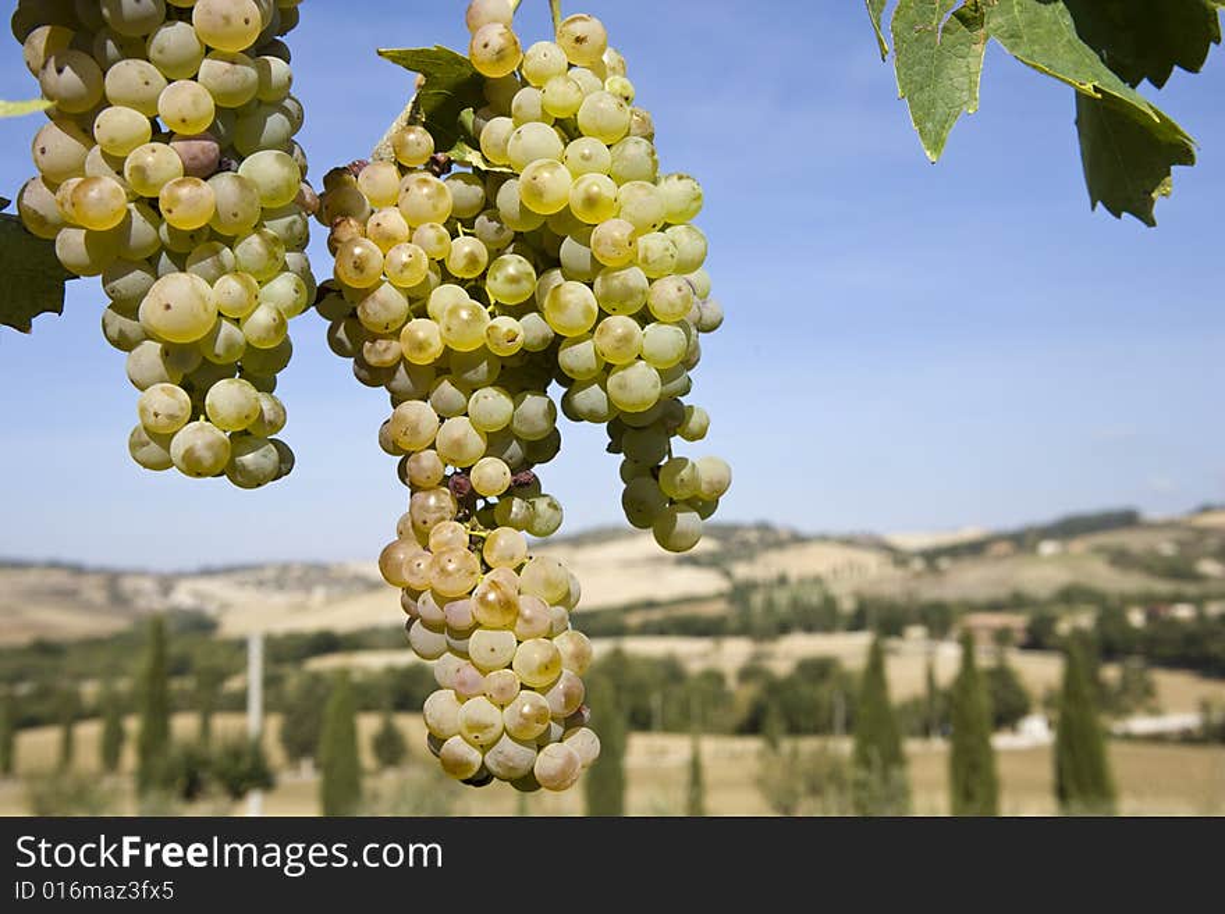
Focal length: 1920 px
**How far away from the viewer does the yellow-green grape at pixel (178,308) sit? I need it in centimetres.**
45.0 cm.

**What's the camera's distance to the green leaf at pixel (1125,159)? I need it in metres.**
0.473 m.

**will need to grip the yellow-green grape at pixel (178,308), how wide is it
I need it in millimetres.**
16 mm.

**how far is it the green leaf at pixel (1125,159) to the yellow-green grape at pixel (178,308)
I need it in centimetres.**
23.2 cm.

